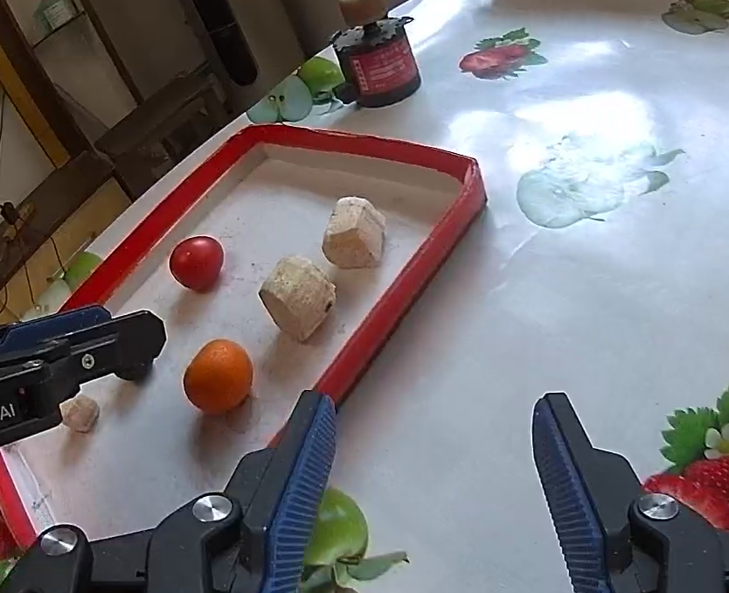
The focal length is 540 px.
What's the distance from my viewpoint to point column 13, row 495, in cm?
24.4cm

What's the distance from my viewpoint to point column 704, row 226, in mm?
225mm

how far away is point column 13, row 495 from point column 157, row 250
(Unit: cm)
19.2cm

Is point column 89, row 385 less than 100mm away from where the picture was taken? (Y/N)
N

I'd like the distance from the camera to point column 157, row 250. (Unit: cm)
35.7cm

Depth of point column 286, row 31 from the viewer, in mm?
1905mm

